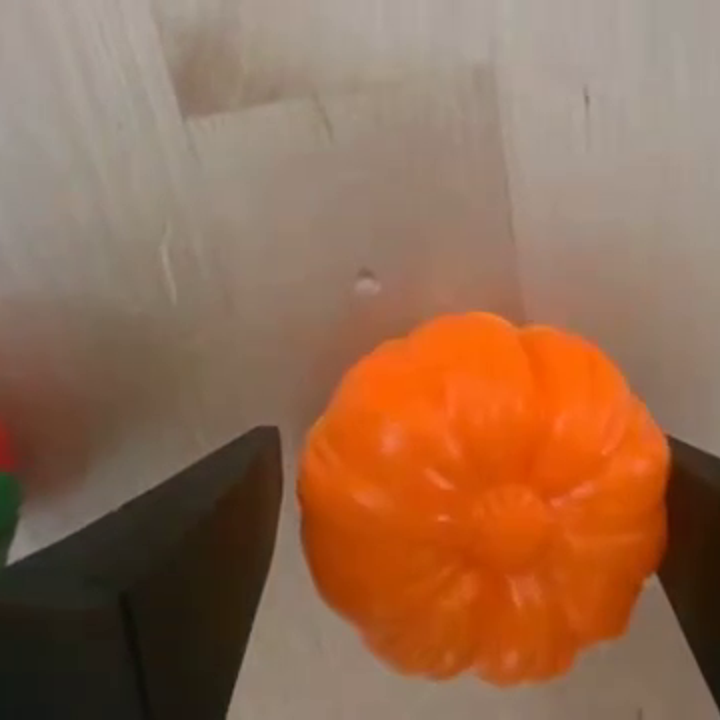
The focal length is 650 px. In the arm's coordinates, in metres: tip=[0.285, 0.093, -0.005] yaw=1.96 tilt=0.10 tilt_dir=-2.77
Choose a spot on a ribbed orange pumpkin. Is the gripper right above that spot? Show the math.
Ribbed orange pumpkin: at (481, 493)
Where the gripper would land: (466, 466)
Error right in the picture ≈ 0.000 m
Error up in the picture ≈ 0.007 m (as if seen from straight overhead; perspective puts the point's pixel below the landing spot)
Picture right, in the arm's axes = (cos(yaw), sin(yaw)) = (cos(1.96), sin(1.96)) = (-0.379, 0.925)
Picture up, in the arm's axes = (-sin(yaw), cos(yaw)) = (-0.925, -0.379)
Move = error right × picture right + error up × picture up = 0.000 × (-0.379, 0.925) + 0.007 × (-0.925, -0.379) = (-0.006, -0.003) m
New position = tip + move = (0.285, 0.093) + (-0.006, -0.003) = (0.279, 0.090) m
Distance to move = √((-0.006)² + (-0.003)²) = 0.007 m
Lined up (within 0.02 m)? 0.007 < 0.02, so yes
